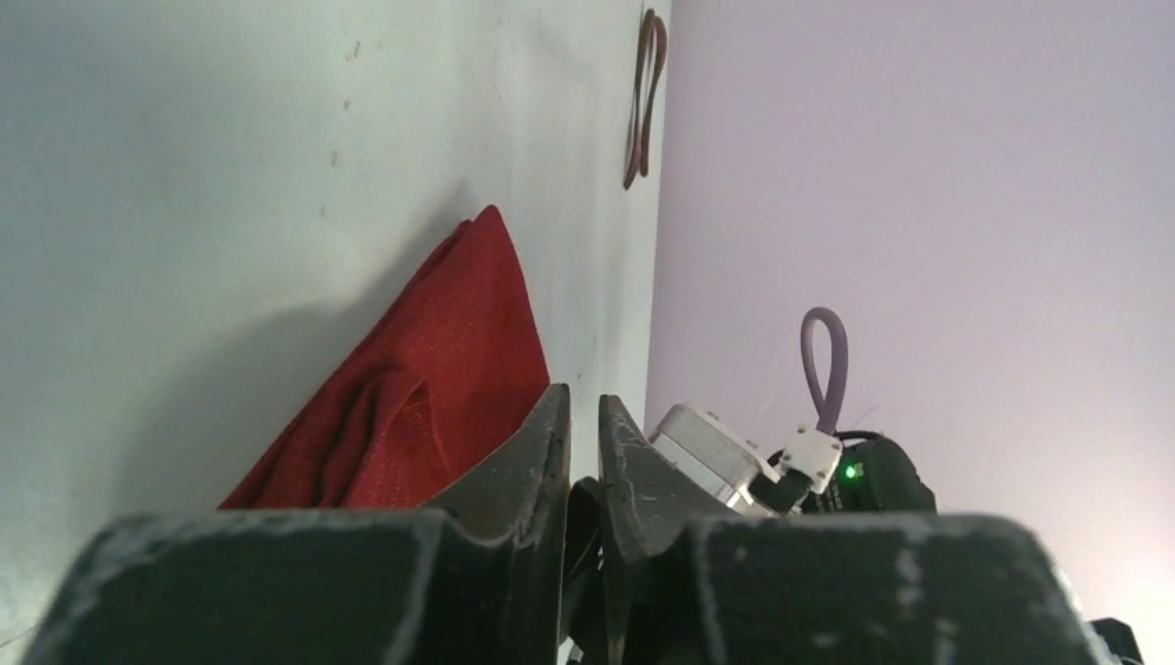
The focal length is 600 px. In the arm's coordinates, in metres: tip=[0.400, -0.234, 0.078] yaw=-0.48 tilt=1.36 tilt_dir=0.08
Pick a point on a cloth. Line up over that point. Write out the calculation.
Cloth: at (390, 401)
Spot straight below the gripper: (392, 386)
Offset right in the image ≈ -0.005 m
Offset up in the image ≈ -0.001 m
Image right, in the arm's axes = (cos(yaw), sin(yaw)) = (cos(-0.48), sin(-0.48)) = (0.887, -0.462)
Image up, in the arm's axes = (-sin(yaw), cos(yaw)) = (0.462, 0.887)
Move = offset right * image right + offset up * image up = -0.005 * (0.887, -0.462) + (-0.001) * (0.462, 0.887) = (-0.005, 0.001) m
Goal = tip + move = (0.400, -0.234) + (-0.005, 0.001) = (0.395, -0.233) m
Length of the move = sqrt((-0.005)^2 + 0.001^2) = 0.005 m
Already lined up (within 0.02 m)? 0.005 < 0.02, so yes
